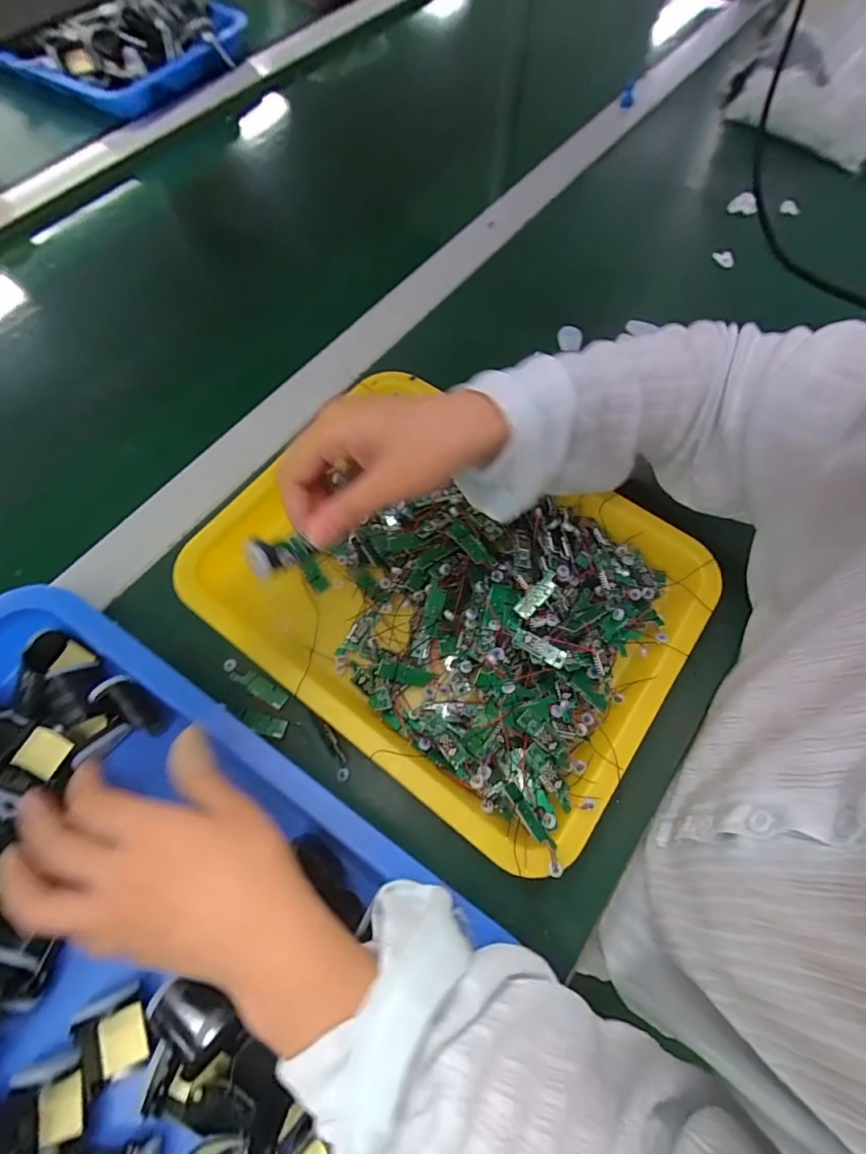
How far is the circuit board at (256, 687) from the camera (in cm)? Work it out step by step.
Edges: (234, 671), (282, 708)
Actual span ≈ 4.3 cm
Span in the image = √((282 − 234)² + (708 − 671)²) = 61 px
Focal length ≈ 470 px
Depth = focal length × actual span / span in the image = 470 × 4.3 / 61 = 33.1 cm
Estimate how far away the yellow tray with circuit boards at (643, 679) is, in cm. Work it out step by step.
Edges: (207, 522), (590, 840)
Actual span ≈ 36.3 cm
Span in the image = √((590 − 207)² + (840 − 522)²) = 498 px
Depth = focal length × actual span / span in the image = 470 × 36.3 / 498 = 34.3 cm
